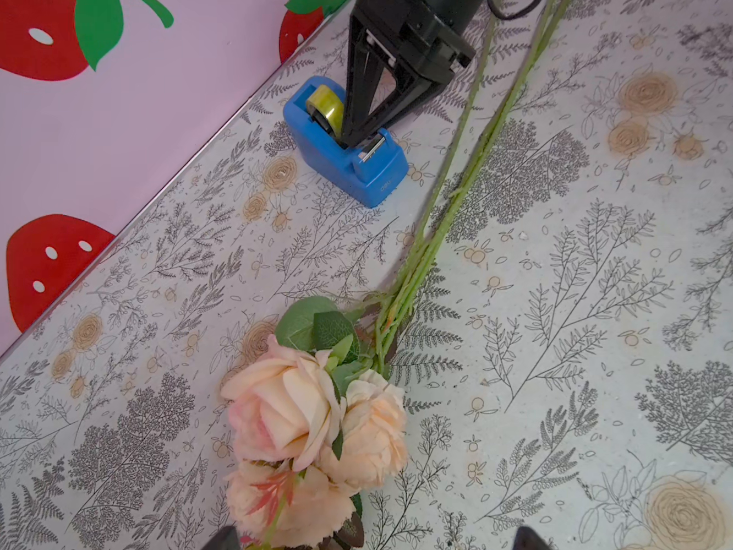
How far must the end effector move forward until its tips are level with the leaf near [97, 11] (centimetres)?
33.2 centimetres
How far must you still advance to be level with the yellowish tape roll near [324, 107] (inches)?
11.2 inches
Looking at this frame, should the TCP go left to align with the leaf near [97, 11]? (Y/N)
Y
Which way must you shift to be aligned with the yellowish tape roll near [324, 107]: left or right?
left
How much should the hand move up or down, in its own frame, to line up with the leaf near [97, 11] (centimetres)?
17.3 centimetres up
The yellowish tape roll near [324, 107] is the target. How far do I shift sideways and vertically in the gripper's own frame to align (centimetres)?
4.5 centimetres left / 10.3 centimetres up
